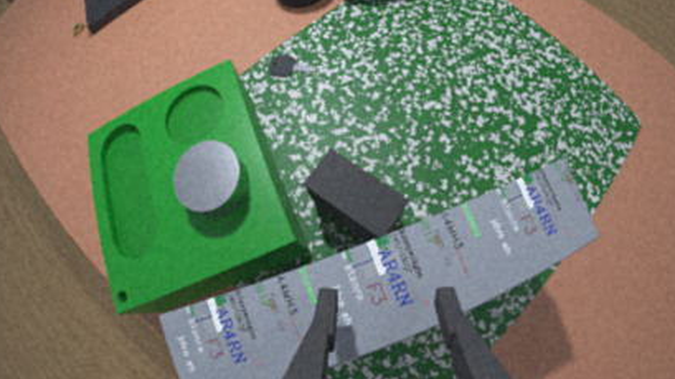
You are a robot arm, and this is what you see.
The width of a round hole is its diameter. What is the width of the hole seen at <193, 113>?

2.1 inches

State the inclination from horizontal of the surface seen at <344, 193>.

0 deg

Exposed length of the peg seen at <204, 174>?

0.9 inches

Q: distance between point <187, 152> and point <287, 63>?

6.5 inches

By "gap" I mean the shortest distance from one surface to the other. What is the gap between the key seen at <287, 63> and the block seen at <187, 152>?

1.3 inches

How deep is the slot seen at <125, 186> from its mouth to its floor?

0.4 inches

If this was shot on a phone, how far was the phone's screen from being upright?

73 deg

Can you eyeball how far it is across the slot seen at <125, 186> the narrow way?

1.8 inches

